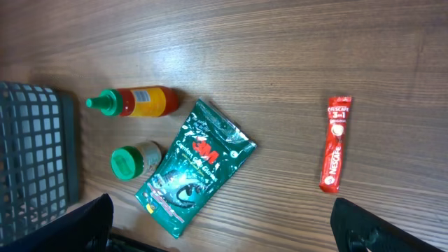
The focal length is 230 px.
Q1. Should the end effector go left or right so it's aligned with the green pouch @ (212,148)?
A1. left

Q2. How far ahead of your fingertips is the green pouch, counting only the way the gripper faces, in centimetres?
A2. 30.4

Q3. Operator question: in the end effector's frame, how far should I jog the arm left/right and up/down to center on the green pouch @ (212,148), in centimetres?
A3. left by 2.0 and down by 14.7

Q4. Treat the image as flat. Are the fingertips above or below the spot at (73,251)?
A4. above

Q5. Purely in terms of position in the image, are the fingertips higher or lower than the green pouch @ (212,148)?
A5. lower

